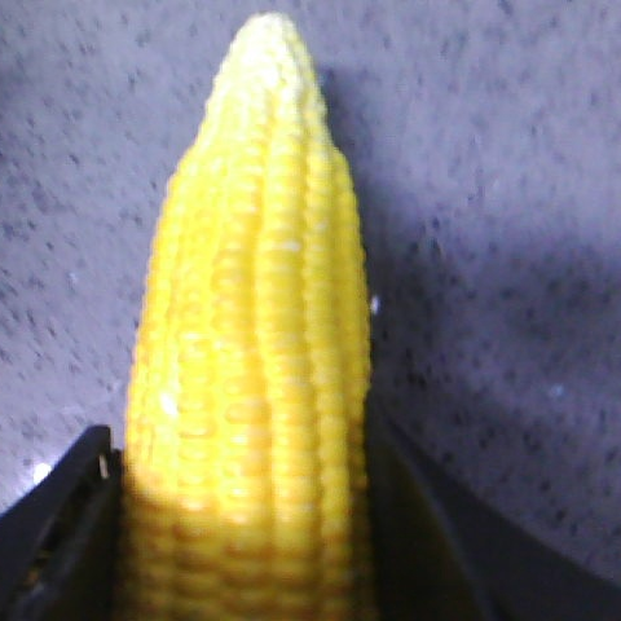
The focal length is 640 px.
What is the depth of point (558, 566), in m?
0.069
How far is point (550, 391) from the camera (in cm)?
14.2
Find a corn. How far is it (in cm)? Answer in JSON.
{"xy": [256, 349], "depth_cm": 9.9}
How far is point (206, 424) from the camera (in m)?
0.096
